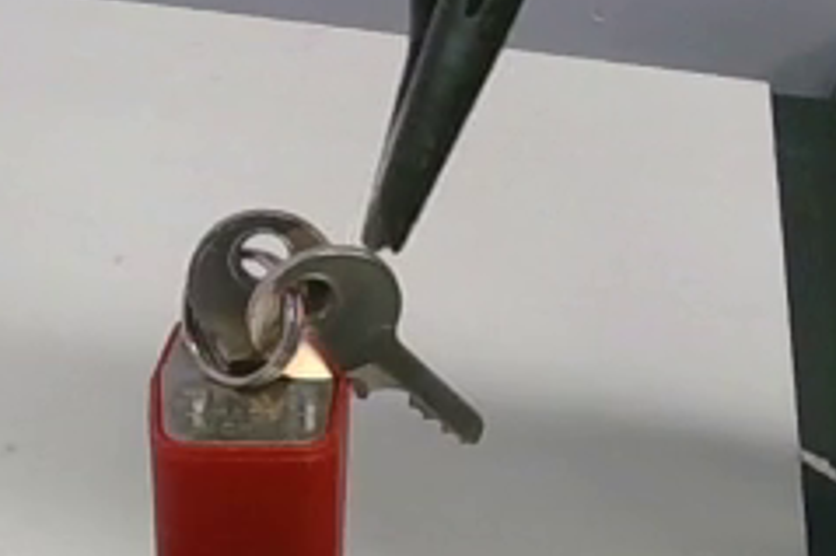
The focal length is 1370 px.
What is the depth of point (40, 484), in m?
0.422
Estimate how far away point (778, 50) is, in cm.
62.6
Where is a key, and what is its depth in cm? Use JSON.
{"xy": [344, 281], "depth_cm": 13.0}
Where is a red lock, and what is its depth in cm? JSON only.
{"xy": [250, 463], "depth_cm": 12.1}
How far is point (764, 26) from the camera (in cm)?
62.0
